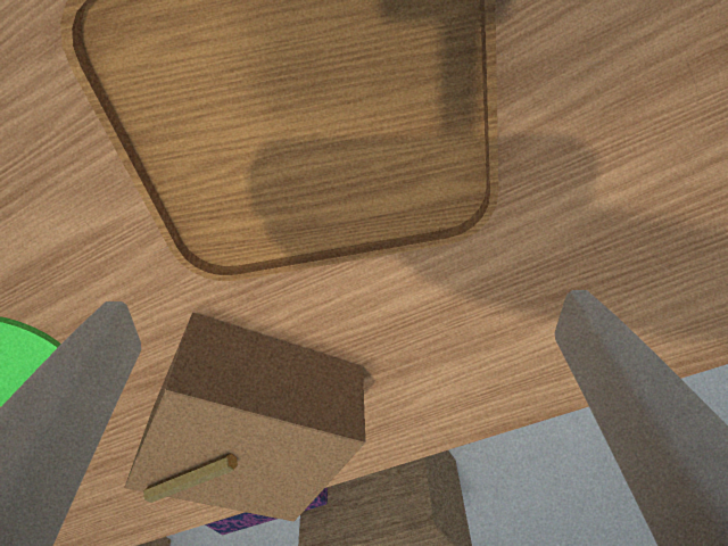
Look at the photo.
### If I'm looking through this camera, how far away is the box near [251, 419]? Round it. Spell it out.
ten inches

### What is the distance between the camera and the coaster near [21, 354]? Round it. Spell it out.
twelve inches

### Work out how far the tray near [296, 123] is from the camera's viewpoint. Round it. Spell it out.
eight inches

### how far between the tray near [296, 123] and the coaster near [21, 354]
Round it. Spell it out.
nine inches

